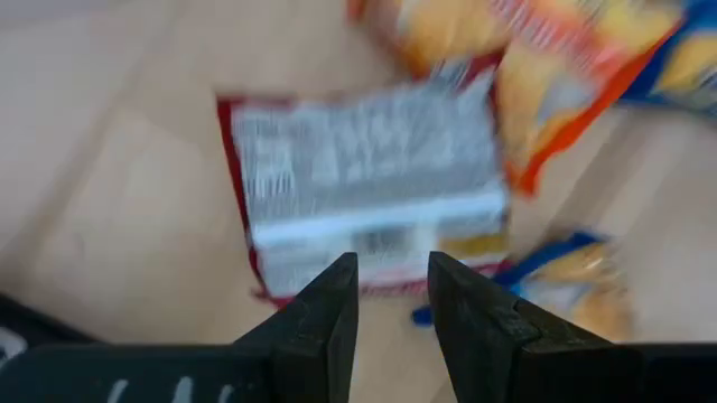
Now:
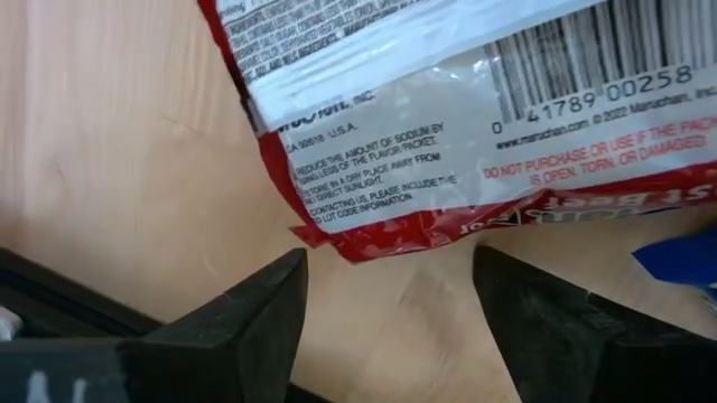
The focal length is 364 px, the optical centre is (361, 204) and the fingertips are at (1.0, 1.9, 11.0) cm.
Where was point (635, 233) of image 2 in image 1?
[397, 305]
